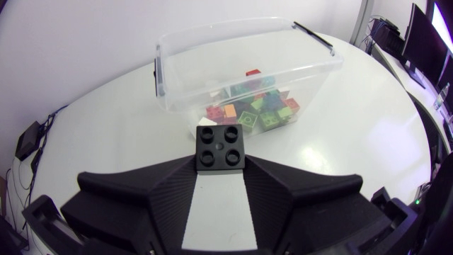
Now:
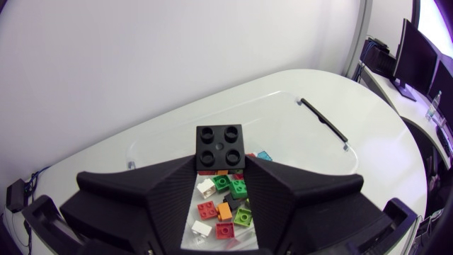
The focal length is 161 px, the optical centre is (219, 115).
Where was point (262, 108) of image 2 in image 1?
[263, 26]
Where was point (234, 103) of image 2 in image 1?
[246, 45]
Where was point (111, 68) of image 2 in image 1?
[142, 9]
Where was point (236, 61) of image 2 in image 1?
[249, 14]
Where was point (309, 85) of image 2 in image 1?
hidden
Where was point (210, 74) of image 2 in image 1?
[225, 21]
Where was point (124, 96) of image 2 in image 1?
[150, 33]
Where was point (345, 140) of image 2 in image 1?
[330, 44]
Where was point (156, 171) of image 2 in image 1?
on the gripper
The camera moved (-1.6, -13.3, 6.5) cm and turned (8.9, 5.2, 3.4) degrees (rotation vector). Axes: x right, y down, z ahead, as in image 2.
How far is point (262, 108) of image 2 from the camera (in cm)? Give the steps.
Match in image 1: (263, 26)
Lens distortion: too large to triangulate
Depth by eye ≈ 26.3 cm
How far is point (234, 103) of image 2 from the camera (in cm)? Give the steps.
Match in image 1: (246, 45)
Lens distortion: too large to triangulate
Depth by eye ≈ 52.0 cm
